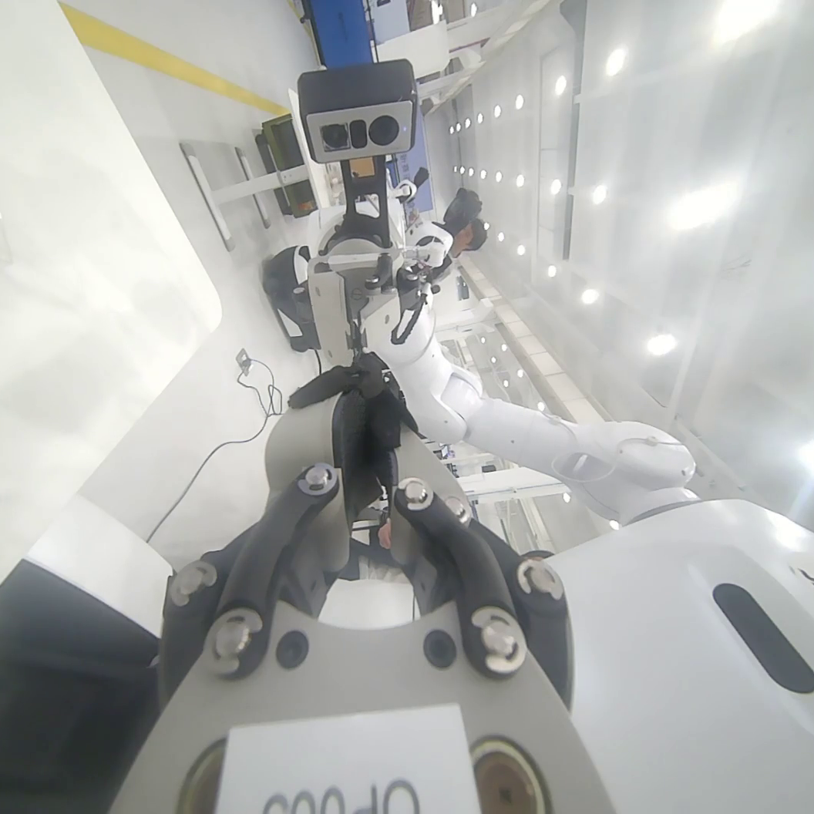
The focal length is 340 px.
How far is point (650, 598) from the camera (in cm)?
29.6
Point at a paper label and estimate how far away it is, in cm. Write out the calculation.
Position in the image: (339, 759)
Edge pixels: (223, 759), (470, 759)
Apparent size = 470 − 223 = 247 px
Physical size ≈ 3.3 cm
Distance from the camera = focal length × physical size / apparent size = 340 × 3.3 / 247 = 4.5 cm
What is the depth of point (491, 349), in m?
6.662
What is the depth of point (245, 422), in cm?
179.5
